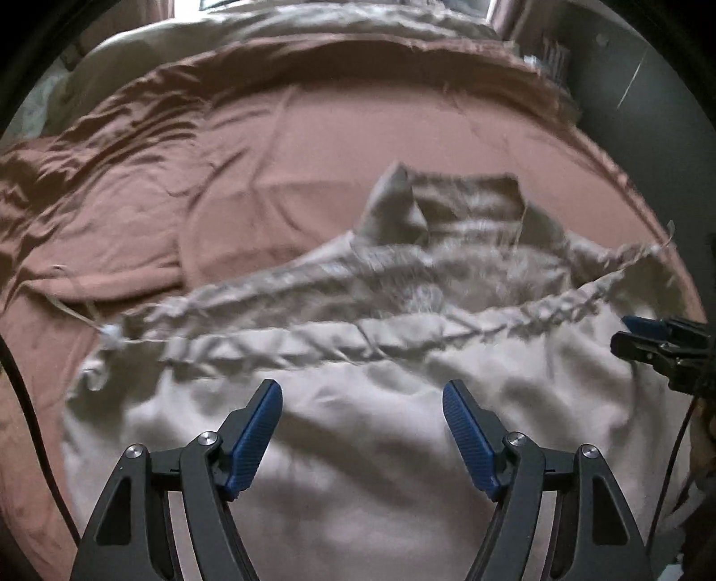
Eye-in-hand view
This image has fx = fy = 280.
Prompt: Camera distance of the surface at <385, 258> in cm? Roughly is fine. Return JSON.
Response: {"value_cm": 15}

Prompt: Need to know the nearer one: the surface at <457, 480> or the surface at <263, 107>. Return JSON.
Response: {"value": "surface at <457, 480>"}

Prompt: Which one is closer to the lens, the surface at <424, 323> or the surface at <264, 141>, in this image? Return JSON.
Response: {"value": "surface at <424, 323>"}

Prompt: Which has more distance from the camera: the surface at <421, 468> or the surface at <379, 137>? Return JSON.
Response: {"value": "surface at <379, 137>"}

Prompt: how far apart the surface at <263, 107> and the surface at <457, 480>
(Unit: cm) Roughly is fine. Return JSON.
Response: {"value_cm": 44}

